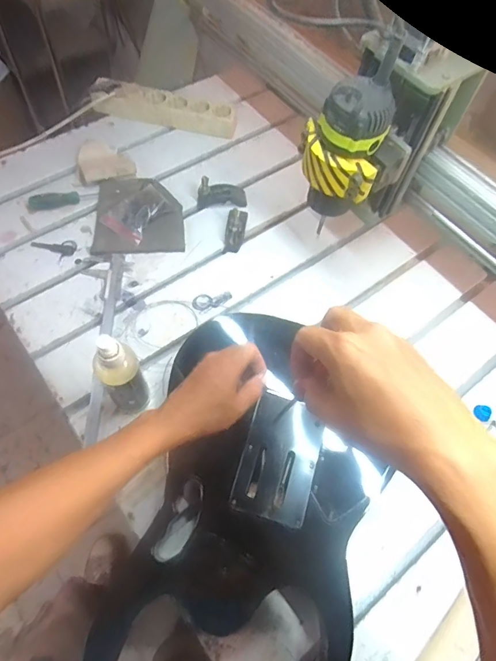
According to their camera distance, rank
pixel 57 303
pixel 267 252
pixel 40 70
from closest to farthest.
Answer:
1. pixel 57 303
2. pixel 267 252
3. pixel 40 70

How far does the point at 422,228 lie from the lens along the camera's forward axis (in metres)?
0.805

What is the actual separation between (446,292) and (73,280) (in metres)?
0.618

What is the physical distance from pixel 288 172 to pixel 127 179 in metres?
0.303

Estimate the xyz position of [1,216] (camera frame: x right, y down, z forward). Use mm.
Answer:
(-419, -193, 747)

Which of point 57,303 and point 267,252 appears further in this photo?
point 267,252

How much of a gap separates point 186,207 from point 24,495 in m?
0.582

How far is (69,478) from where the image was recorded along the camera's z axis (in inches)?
14.30

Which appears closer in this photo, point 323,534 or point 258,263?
point 323,534

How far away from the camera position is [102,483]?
0.379 m

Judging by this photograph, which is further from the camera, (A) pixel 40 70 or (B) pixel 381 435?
(A) pixel 40 70

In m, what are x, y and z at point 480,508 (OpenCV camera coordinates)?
(0.125, 0.096, 0.235)

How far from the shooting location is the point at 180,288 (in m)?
0.703

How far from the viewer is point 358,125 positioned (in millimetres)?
481

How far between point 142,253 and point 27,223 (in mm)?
208

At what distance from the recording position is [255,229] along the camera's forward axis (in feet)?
2.522

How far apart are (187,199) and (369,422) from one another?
0.640 metres

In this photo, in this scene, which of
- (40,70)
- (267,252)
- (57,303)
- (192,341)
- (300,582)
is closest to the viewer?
(300,582)

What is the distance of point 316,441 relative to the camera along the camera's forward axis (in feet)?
1.768

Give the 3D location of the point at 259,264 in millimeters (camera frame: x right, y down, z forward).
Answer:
(20, -111, 741)

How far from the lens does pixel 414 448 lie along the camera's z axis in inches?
10.03

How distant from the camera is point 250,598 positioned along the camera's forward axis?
47.4 cm

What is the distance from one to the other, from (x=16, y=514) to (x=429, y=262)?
710 mm
